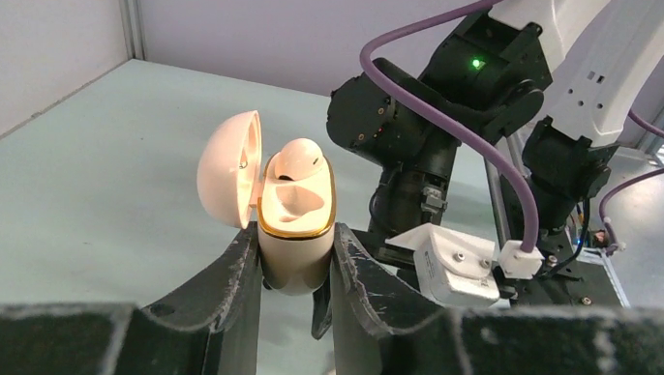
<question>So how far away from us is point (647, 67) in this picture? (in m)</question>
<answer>~0.420 m</answer>
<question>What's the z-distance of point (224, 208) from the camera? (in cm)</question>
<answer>~10.9 cm</answer>
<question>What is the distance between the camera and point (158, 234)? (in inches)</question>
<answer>~18.5 in</answer>
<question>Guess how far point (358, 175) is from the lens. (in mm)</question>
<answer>~618 mm</answer>
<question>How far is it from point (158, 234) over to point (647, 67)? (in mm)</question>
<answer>~537 mm</answer>
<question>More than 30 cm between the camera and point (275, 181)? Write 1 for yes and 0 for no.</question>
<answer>0</answer>
